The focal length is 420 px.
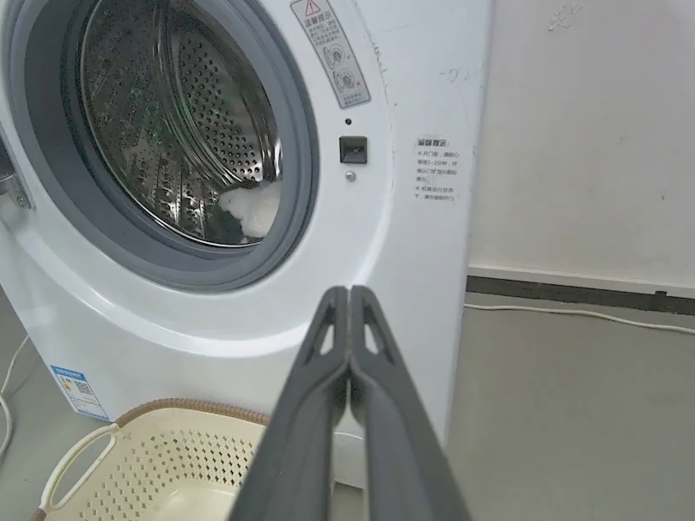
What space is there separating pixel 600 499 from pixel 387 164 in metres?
0.556

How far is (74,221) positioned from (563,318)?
0.881m

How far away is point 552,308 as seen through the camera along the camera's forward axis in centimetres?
90.4

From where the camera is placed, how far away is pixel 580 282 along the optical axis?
886 millimetres

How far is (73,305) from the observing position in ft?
1.760

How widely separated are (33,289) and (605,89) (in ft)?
3.074

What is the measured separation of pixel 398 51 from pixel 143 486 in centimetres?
61.2

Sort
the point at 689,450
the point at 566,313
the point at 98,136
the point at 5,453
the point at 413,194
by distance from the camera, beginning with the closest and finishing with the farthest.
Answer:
the point at 413,194 → the point at 98,136 → the point at 689,450 → the point at 5,453 → the point at 566,313

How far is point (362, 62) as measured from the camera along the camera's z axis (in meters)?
0.309

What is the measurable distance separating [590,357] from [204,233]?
2.364 ft

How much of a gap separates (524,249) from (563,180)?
0.524ft

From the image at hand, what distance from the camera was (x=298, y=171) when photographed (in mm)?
368

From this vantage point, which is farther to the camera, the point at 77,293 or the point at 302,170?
the point at 77,293

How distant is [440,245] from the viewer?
343mm

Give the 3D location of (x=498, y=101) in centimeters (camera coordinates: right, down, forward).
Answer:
(27.6, -29.1, 77.6)

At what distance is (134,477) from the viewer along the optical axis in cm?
54.2

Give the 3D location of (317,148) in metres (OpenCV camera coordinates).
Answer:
(-0.026, -0.096, 0.361)

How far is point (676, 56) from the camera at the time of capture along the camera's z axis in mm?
671

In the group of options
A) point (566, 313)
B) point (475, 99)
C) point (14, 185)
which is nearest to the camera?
point (475, 99)

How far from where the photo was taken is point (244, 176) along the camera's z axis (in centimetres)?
72.1

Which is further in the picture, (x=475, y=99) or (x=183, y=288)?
(x=183, y=288)

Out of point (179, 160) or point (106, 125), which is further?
point (179, 160)

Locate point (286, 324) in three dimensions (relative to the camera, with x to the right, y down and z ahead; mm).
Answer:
(-68, 70, 463)
